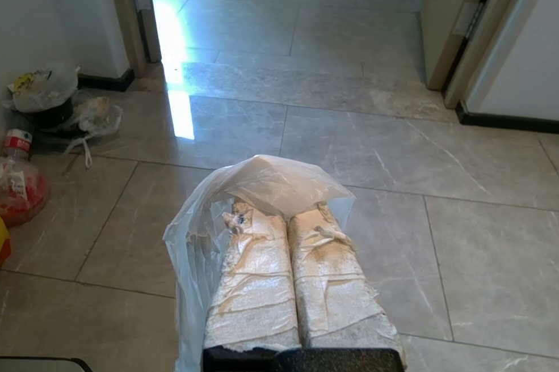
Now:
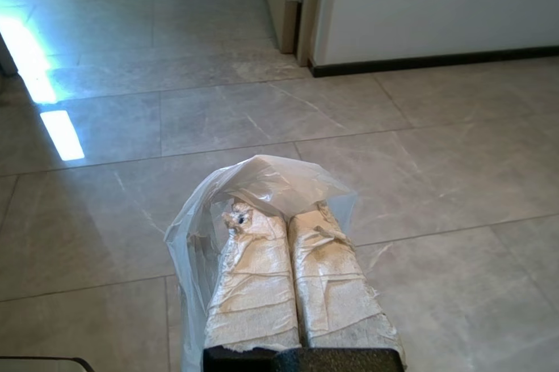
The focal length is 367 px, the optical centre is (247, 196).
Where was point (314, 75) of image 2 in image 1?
[461, 121]
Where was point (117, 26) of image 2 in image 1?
[259, 29]
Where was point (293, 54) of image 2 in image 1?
[441, 92]
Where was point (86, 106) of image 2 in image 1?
[213, 106]
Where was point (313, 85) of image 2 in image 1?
[458, 133]
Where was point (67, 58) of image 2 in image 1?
[206, 54]
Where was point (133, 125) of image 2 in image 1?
[254, 136]
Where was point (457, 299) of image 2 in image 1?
out of view
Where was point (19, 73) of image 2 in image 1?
[161, 61]
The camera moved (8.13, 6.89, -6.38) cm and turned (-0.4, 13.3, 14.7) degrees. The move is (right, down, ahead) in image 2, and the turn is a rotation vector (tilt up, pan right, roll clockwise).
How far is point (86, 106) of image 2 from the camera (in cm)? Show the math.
Match in image 1: (213, 106)
Lens distortion: small
With the camera's turn undone = (213, 106) rotated by (0.4, -13.3, -14.7) degrees = (100, 122)
Disparity in y = 122 − 106 = 16 px
Pixels from centre = 122 − 196 = -74 px
Depth = (focal length × move down − pixels from centre × move ahead) / disparity = (367 × 6.89 − (-74) × (-6.38)) / 16 = (2528.63 − 472.12) / 16 = 2056.51 / 16 = 128.5 cm
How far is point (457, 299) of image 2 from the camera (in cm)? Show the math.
Match in image 1: out of view, so can't triangulate
Estimated depth ≈ 80.8 cm
